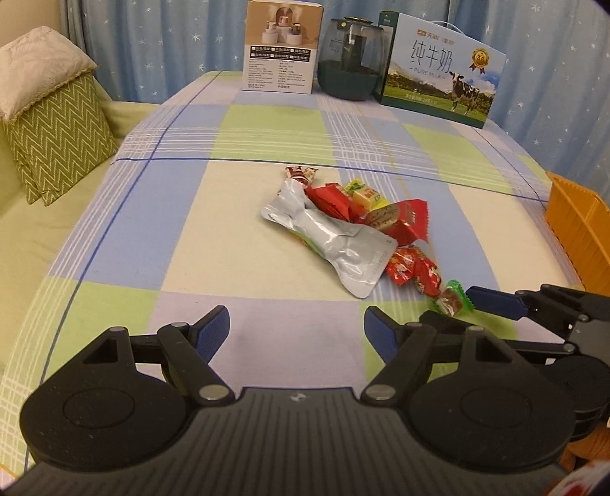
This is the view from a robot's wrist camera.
camera range to the point at (365, 123) - 16.7 in
the point at (355, 282) distance to camera - 8.3 in
distance from the point at (355, 282) to the point at (196, 454) - 7.2 in
distance from camera to the point at (196, 454) - 1.6 in
the point at (533, 257) camera distance - 10.2 in
